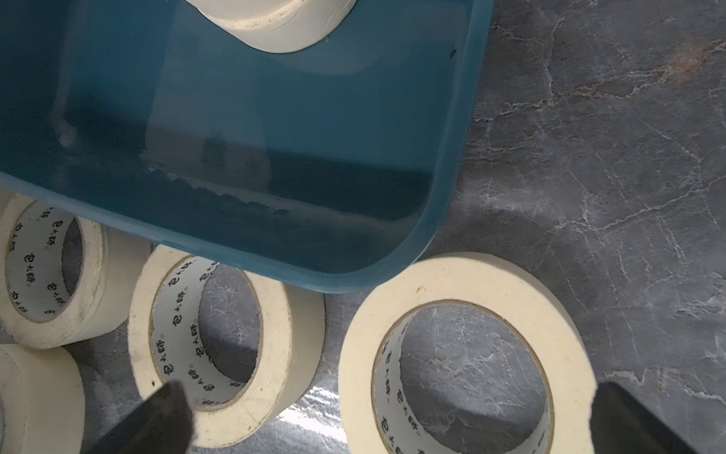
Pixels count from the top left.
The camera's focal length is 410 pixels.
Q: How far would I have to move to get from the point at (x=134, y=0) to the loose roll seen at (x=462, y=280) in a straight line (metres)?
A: 0.320 m
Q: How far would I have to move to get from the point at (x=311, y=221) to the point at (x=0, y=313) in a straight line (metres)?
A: 0.245 m
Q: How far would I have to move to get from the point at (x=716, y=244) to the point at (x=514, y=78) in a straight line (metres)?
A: 0.115 m
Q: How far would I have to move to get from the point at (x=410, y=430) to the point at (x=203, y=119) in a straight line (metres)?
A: 0.225 m
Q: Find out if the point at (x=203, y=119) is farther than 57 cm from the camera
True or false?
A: false
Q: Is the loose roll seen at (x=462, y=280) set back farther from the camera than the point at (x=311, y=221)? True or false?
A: false
